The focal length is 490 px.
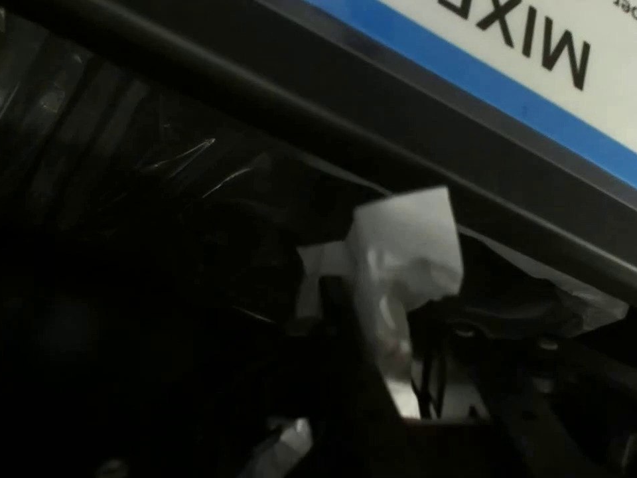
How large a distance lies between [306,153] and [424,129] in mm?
30

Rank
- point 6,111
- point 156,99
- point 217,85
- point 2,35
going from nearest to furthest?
point 217,85 < point 2,35 < point 6,111 < point 156,99

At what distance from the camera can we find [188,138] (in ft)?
1.56

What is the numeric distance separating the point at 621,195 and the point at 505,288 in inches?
5.28

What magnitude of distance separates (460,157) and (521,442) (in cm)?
6.9

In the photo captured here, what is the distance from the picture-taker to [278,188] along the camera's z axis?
20.44 inches

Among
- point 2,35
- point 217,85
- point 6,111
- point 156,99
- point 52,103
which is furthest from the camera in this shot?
point 156,99

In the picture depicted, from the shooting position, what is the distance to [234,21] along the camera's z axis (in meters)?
0.10

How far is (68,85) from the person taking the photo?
1.371 ft

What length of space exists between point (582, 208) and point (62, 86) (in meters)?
0.42

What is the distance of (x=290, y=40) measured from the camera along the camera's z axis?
0.360 feet

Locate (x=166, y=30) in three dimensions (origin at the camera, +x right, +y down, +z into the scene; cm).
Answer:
(-3.1, -4.3, 9.9)

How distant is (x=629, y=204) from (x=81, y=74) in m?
0.43

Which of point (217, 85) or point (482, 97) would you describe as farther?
point (482, 97)

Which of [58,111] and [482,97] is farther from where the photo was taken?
[58,111]

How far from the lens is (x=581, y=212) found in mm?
140

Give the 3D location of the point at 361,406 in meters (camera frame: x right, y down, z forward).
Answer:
(0.008, 0.031, 0.091)

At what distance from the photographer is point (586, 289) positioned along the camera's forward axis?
21.0 centimetres

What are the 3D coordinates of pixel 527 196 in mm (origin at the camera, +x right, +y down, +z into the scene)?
(55, -11, 133)

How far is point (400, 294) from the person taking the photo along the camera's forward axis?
0.436 ft

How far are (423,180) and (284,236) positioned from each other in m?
0.40

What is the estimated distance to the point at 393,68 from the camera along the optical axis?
121 mm
